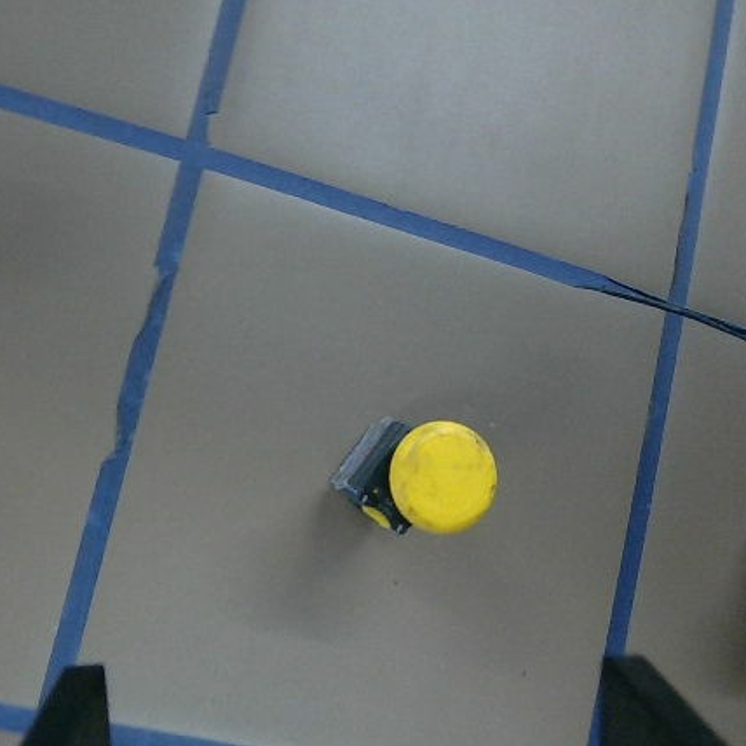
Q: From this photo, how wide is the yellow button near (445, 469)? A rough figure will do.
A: 4 centimeters.
